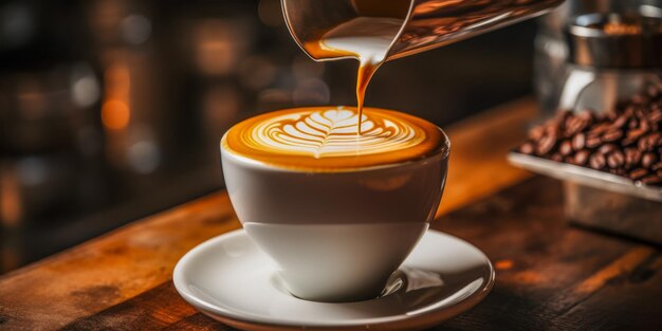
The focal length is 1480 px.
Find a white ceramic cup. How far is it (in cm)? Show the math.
Pixel: (335, 219)
Endpoints: (240, 219), (433, 217)
Size in pixels = √((433 - 240)² + (219 - 217)²) = 193 px
Physical size ≈ 8.1 cm
Distance from the camera = focal length · physical size / size in pixels = 1480 · 8.1 / 193 = 62.1 cm
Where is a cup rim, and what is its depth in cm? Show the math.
Pixel: (335, 170)
Endpoints: (221, 158), (447, 155)
Size in pixels = √((447 - 221)² + (158 - 155)²) = 226 px
Physical size ≈ 9.6 cm
Distance from the camera = focal length · physical size / size in pixels = 1480 · 9.6 / 226 = 62.9 cm
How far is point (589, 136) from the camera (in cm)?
75.6
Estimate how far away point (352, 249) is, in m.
0.625
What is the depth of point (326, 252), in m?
0.626
